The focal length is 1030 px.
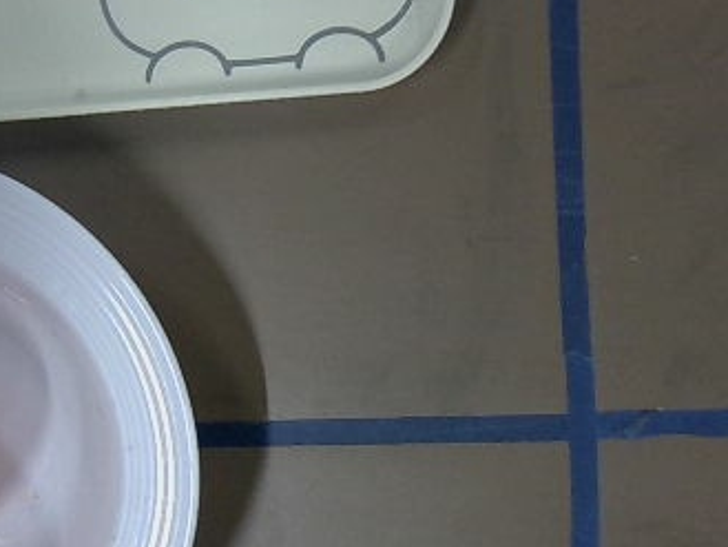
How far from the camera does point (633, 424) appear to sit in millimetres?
365

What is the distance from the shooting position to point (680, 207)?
356 millimetres

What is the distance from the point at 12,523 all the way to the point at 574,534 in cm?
21.5

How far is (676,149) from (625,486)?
4.76 inches

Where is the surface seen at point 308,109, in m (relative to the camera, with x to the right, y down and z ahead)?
(-0.020, -0.059, 0.373)

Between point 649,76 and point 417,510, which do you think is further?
point 417,510

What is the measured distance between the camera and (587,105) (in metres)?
0.358

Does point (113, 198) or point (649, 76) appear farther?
point (113, 198)

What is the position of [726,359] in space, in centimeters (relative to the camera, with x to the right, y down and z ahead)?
(12.7, 3.0, 35.8)

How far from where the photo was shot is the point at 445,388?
14.75 inches

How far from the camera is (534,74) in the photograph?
14.14 inches

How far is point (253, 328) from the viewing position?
0.384 m

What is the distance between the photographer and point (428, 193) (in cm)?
36.9

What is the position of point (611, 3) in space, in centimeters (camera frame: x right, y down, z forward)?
(8.5, -9.2, 35.3)

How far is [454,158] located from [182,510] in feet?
0.520

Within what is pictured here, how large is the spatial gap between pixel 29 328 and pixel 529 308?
185 millimetres

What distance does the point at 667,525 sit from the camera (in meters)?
0.367

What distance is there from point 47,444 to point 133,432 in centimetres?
4.7

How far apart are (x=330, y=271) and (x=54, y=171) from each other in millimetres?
111

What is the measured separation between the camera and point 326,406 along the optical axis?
1.254 feet

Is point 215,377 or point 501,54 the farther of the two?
point 215,377
